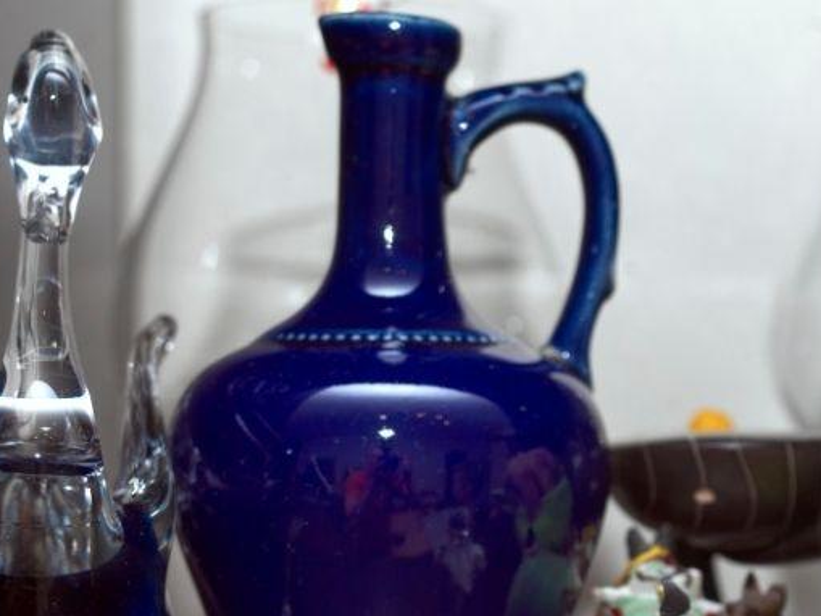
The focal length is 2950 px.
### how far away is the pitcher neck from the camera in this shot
around 0.625 metres

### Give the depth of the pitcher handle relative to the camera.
around 0.663 metres

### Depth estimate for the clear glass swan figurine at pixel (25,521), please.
around 0.566 metres

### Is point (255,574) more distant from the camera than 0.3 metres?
yes

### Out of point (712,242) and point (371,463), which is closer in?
point (371,463)

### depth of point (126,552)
around 0.579 metres

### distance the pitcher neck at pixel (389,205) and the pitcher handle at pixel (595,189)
around 0.057 metres

